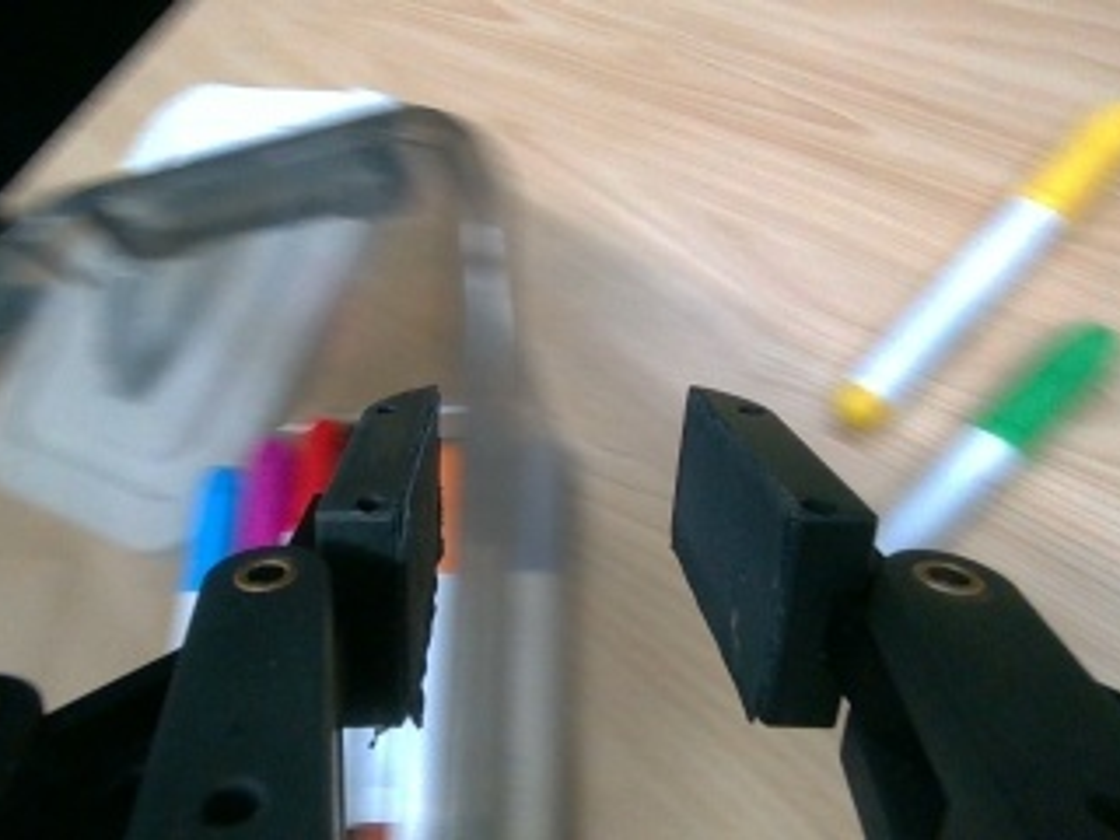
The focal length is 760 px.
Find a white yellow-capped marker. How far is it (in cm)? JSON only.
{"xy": [1002, 250], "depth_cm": 23.4}
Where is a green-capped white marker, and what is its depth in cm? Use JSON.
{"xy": [985, 460], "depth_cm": 21.4}
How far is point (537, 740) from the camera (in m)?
0.239
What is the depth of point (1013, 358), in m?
0.234
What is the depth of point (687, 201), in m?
0.296
